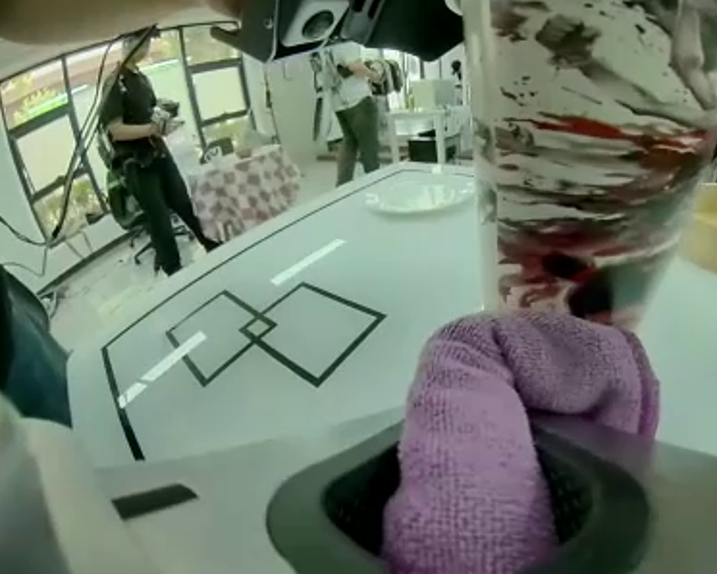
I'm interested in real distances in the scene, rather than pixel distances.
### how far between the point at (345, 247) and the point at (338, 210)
0.119 m

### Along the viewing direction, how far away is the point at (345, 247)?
0.344 m

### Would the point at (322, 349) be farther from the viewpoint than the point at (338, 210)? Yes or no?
no

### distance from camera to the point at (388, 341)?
0.219 m

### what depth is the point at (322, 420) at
0.183 m

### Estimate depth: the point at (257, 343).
0.255 m

